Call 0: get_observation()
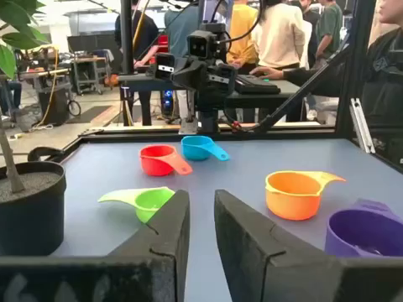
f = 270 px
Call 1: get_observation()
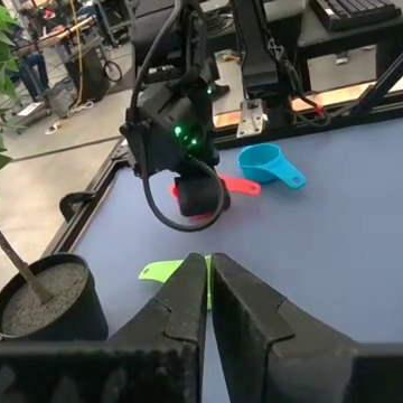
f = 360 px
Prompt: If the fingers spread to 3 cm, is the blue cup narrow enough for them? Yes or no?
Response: No

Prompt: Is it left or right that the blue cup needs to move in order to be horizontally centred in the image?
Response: Left

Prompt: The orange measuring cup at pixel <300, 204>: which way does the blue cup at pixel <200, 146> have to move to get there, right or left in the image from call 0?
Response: Right

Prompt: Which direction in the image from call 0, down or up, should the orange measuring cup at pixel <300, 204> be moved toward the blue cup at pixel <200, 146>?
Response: Up

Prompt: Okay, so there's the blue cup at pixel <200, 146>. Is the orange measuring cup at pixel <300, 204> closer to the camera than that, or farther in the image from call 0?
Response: Closer

